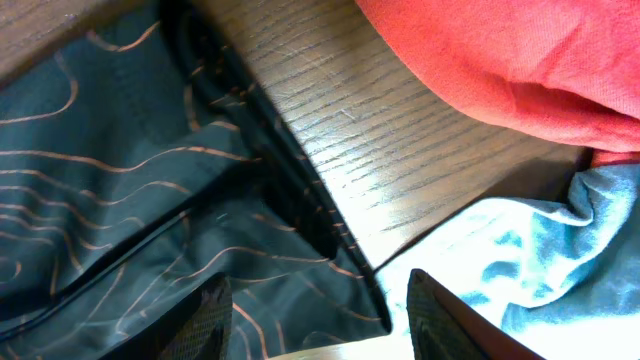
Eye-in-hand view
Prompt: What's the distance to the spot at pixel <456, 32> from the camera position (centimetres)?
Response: 10.9 cm.

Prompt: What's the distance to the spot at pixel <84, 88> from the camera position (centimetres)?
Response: 11.1 cm.

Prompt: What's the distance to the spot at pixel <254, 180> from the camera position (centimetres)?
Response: 13.8 cm.

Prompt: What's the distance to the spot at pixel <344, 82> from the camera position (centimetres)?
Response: 11.9 cm.

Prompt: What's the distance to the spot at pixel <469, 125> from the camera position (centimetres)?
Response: 13.3 cm.

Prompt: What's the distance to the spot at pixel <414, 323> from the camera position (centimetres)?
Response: 8.8 cm.

